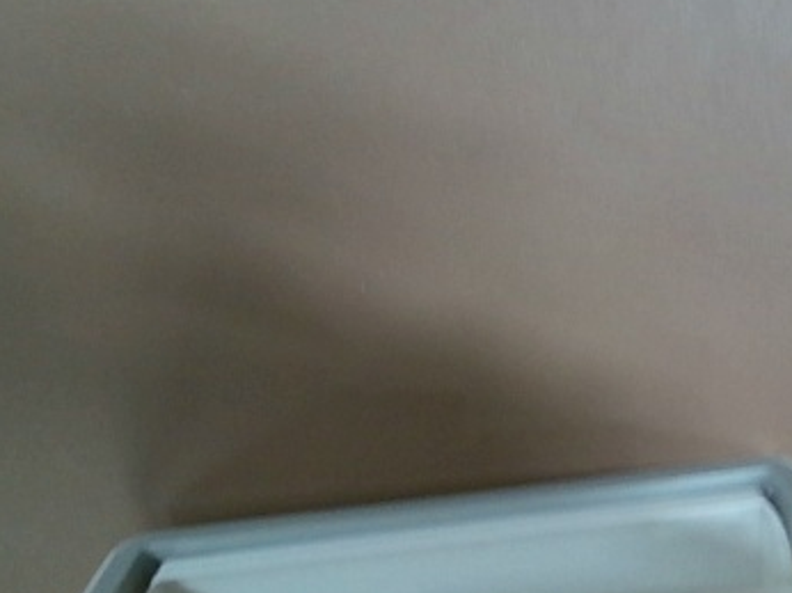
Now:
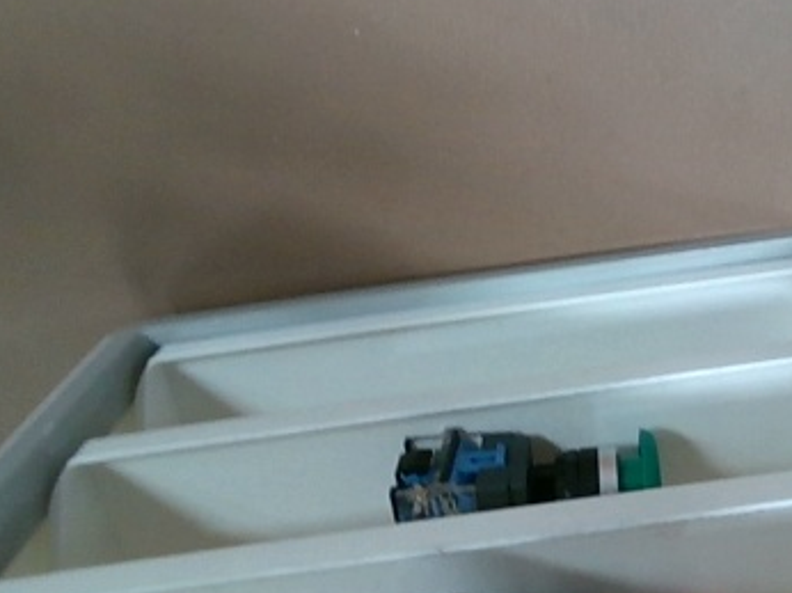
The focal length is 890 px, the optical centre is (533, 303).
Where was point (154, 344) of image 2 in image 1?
[156, 561]
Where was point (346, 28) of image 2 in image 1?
[352, 282]
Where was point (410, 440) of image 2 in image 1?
out of view
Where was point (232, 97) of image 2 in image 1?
[243, 337]
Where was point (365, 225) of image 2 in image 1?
[359, 449]
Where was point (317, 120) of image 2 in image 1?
[320, 358]
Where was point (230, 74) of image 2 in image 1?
[242, 318]
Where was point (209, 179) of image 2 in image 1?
[216, 407]
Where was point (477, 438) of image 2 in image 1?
out of view
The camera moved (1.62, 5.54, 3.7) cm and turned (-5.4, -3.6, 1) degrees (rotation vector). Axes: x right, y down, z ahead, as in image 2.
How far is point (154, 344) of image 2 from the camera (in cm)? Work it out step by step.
In image 1: (156, 561)
Lens distortion: small
With the camera's turn undone = (156, 561) rotated by (5.4, 3.6, -1) degrees = (231, 473)
Parallax in y = 473 - 344 = 129 px
Pixels from centre = 473 - 303 = 170 px
Depth = (focal length * move down - pixels from centre * move ahead) / parallax = (890 * 5.54 - 170 * 3.7) / 129 = (4930.6 - 629) / 129 = 4301.6 / 129 = 33.3 cm
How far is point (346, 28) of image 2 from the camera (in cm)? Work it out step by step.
In image 1: (352, 282)
Lens distortion: small
With the camera's turn undone = (352, 282) rotated by (5.4, 3.6, -1) degrees = (408, 201)
Parallax in y = 201 - 28 = 173 px
Pixels from centre = 201 - 303 = -102 px
Depth = (focal length * move down - pixels from centre * move ahead) / parallax = (890 * 5.54 - (-102) * 3.7) / 173 = (4930.6 - (-377.4)) / 173 = 5308 / 173 = 30.7 cm
